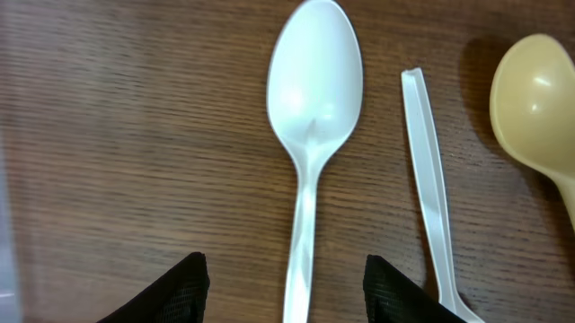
Estimate depth: the white spoon at (309,117).
a. 11.5 cm
b. 19.2 cm
a.
Work out how far the white spoon at (309,117) is from the cream spoon at (539,99).
a. 2.6 cm
b. 8.5 cm
c. 4.7 cm
b.
Give the depth of the cream spoon at (539,99) relative to the camera.
a. 20.2 cm
b. 5.7 cm
c. 38.2 cm
d. 10.7 cm
d.
What's the as-the-crow-flies distance from the surface at (230,165) to the surface at (332,212)?
a. 3.4 cm
b. 5.0 cm
b.
How much distance separates the camera from the surface at (219,88)?
a. 12.1 cm
b. 17.6 cm
a.
How much distance separates the camera from the surface at (451,189)?
a. 2.7 cm
b. 12.5 cm
c. 27.3 cm
d. 5.8 cm
b.
dist the surface at (418,148) to the surface at (451,189)?
a. 2.5 cm
b. 8.9 cm
c. 4.7 cm
d. 1.3 cm
a.
